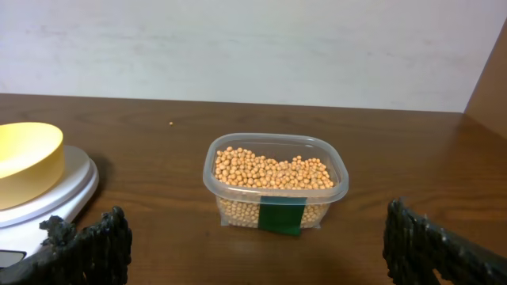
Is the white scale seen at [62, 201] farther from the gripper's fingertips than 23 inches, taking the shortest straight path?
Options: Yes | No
No

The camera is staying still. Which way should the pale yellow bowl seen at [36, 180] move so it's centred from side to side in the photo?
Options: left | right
right

